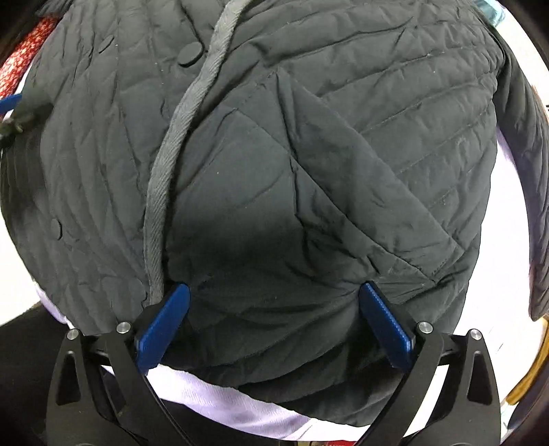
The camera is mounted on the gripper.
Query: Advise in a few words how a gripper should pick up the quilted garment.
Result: Pinch a fold gently, then lift slowly.
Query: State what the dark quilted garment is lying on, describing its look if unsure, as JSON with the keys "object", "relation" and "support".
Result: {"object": "dark quilted garment", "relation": "on", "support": "pale whitish surface"}
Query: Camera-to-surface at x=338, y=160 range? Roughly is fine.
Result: About 0.08 metres from the camera.
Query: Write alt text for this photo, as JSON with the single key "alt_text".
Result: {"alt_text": "A dark grey quilted jacket spread out below a black gripper with blue fingertips."}
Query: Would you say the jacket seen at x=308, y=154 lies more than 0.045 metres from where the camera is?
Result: yes
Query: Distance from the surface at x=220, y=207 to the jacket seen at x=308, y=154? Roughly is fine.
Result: That's roughly 0.04 metres.
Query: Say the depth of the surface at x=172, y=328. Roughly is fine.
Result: 0.08 metres or so.
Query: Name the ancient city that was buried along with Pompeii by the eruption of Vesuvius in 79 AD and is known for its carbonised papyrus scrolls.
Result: Herculaneum
